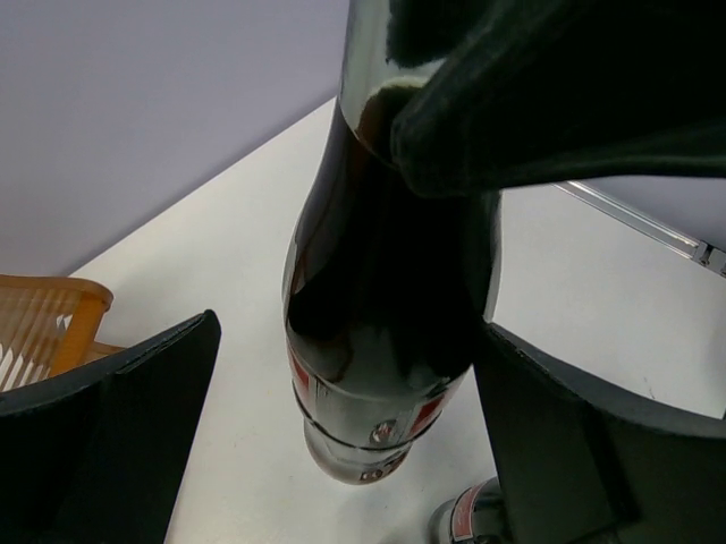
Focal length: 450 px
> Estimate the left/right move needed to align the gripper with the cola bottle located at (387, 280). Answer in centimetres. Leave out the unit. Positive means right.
1.2
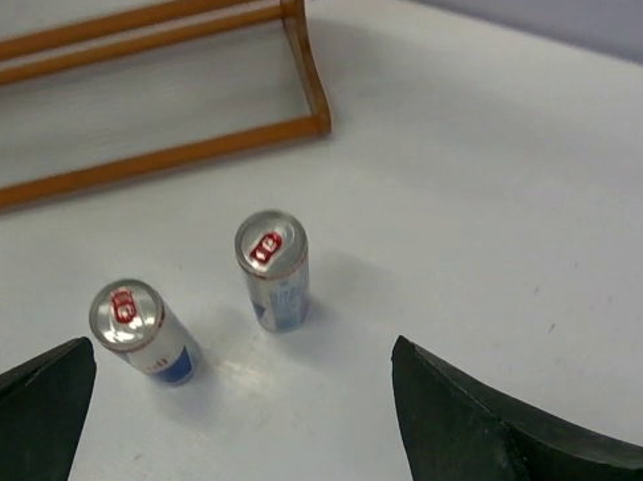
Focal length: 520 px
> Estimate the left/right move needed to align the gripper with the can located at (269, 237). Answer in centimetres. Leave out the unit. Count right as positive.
1.2
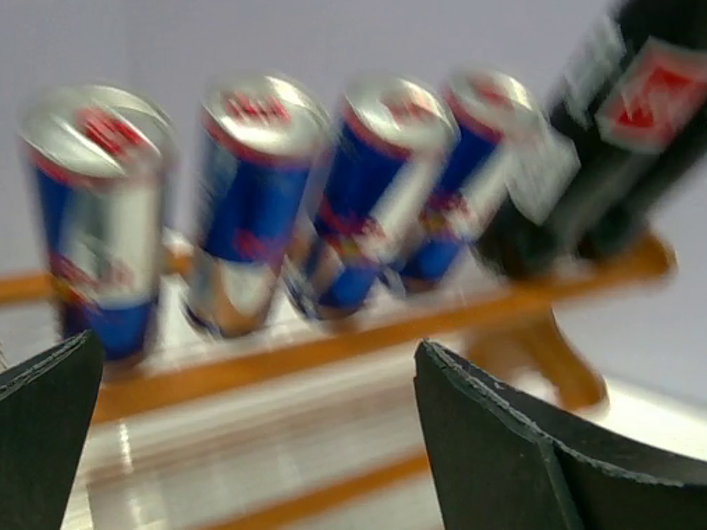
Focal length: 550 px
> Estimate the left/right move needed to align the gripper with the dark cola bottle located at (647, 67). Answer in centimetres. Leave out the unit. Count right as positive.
18.8
